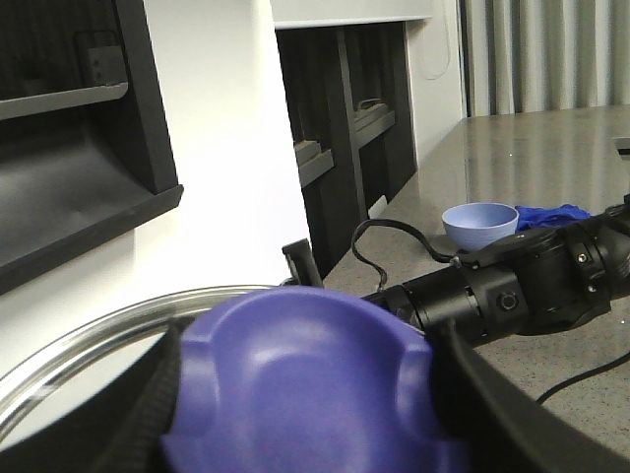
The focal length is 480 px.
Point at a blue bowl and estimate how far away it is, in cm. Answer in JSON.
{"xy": [479, 222], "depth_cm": 103.5}
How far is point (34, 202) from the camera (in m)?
0.39
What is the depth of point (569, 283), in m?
0.31
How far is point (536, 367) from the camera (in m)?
0.66
